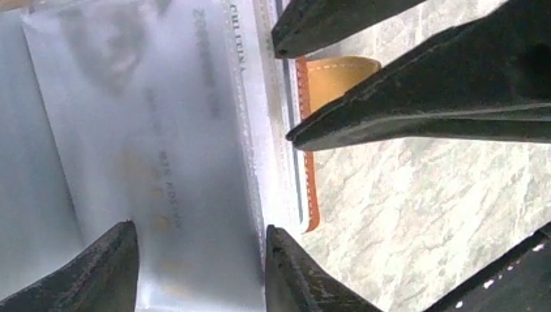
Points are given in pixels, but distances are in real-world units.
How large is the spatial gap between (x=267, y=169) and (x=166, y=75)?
0.04 meters

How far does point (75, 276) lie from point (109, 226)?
0.05m

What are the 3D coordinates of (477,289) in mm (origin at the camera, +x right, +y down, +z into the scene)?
(100, 67, 289)

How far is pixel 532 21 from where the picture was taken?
0.08 metres

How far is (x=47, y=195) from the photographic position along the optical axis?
13.6cm

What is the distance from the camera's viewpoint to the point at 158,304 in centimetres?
15.2

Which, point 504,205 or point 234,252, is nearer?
point 234,252

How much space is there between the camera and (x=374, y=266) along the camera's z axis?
9.66 inches

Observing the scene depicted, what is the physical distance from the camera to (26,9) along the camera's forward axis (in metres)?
0.13

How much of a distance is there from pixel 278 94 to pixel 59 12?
0.06 meters

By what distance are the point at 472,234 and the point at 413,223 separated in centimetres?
4.1

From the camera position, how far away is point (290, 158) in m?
0.17

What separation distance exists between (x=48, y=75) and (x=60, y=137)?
0.63 inches

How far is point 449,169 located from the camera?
25.5 centimetres

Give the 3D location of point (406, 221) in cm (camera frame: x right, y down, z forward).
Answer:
(5.6, 2.8, 24.9)

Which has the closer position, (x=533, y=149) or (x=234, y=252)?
(x=234, y=252)

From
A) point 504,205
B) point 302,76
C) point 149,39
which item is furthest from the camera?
point 504,205

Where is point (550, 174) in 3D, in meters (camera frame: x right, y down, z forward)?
(0.138, 0.009, 0.296)

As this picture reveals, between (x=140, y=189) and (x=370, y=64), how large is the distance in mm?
100

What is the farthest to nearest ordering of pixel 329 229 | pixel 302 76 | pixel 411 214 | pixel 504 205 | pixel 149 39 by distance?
pixel 504 205 → pixel 411 214 → pixel 329 229 → pixel 302 76 → pixel 149 39

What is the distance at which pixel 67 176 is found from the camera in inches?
5.56

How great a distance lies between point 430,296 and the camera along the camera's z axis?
272 millimetres

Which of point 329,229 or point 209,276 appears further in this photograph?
point 329,229
